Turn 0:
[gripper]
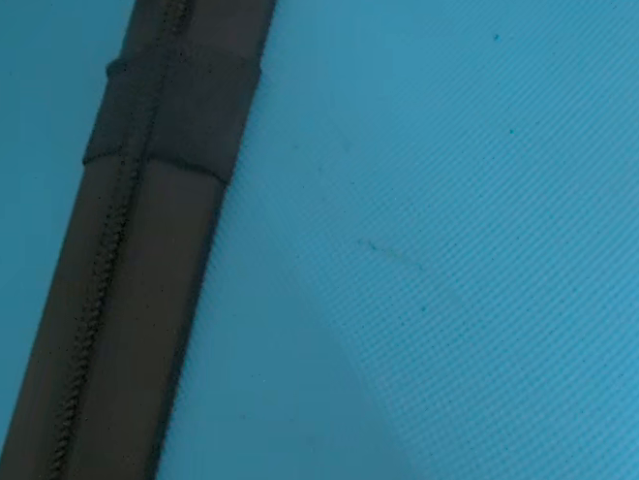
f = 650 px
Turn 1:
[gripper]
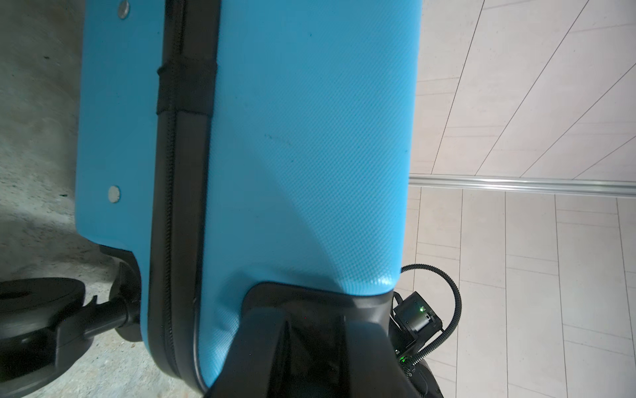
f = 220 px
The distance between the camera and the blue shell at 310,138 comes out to 9.4 cm.
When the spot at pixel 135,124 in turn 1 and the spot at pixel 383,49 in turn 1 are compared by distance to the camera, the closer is the spot at pixel 383,49 in turn 1.
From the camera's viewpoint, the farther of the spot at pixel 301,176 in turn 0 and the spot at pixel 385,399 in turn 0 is the spot at pixel 301,176 in turn 0.
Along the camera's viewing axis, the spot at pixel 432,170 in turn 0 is 12.1 cm out.
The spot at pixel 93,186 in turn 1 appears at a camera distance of 13.9 cm.
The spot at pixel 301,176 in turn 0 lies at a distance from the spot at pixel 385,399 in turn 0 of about 4.5 cm.
